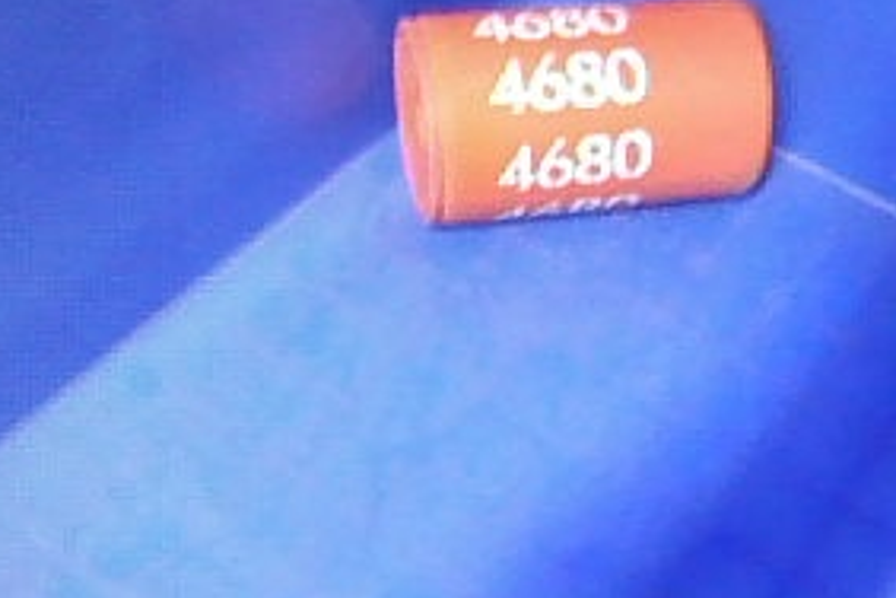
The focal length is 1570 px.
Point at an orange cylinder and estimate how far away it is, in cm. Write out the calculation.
Location: (605, 103)
Opposite edges: (402, 122), (772, 91)
Span in pixels = √((772 − 402)² + (122 − 91)²) = 371 px
True span ≈ 8.9 cm
Depth = focal length × true span ÷ span in pixels = 1570 × 8.9 ÷ 371 = 37.7 cm
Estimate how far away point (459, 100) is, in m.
0.376
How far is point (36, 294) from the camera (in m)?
0.311
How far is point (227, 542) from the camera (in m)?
0.330
